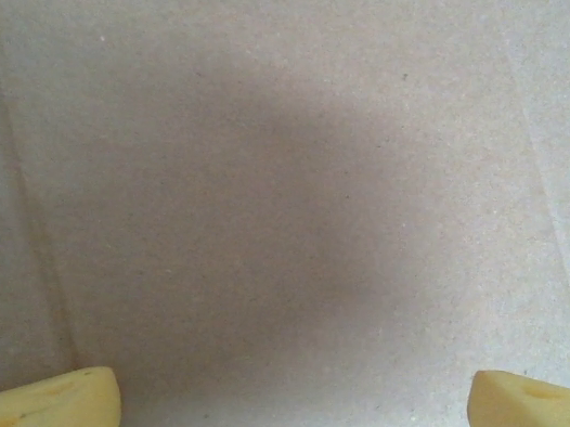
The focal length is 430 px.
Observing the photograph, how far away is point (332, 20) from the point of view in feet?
0.444

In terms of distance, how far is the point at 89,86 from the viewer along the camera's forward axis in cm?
10.7

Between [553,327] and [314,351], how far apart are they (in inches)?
3.66

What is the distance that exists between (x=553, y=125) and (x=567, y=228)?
40 mm

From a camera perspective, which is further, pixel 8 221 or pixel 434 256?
pixel 434 256

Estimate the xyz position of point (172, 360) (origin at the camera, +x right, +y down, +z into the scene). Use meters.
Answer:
(-0.028, 0.036, 0.104)

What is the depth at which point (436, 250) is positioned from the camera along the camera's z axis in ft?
0.446

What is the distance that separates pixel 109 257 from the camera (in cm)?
10.2

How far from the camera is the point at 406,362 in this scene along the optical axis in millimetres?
126

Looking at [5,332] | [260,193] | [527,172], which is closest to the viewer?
[5,332]

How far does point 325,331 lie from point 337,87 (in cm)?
7.3

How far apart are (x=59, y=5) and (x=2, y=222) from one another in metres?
0.055

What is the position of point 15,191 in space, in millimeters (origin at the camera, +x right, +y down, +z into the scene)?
(-61, -5, 98)

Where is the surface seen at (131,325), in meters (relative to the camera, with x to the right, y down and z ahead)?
(-0.037, 0.027, 0.102)

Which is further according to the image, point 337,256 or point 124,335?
point 337,256

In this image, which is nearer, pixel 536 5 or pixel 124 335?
pixel 124 335

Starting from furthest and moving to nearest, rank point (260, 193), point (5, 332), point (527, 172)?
point (527, 172) → point (260, 193) → point (5, 332)

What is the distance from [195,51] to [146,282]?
0.063 m

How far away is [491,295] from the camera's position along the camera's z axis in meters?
0.141

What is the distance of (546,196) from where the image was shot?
0.157m

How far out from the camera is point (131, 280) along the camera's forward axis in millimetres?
103

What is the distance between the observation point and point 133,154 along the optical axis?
0.108 m

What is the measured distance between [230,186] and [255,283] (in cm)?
2.7
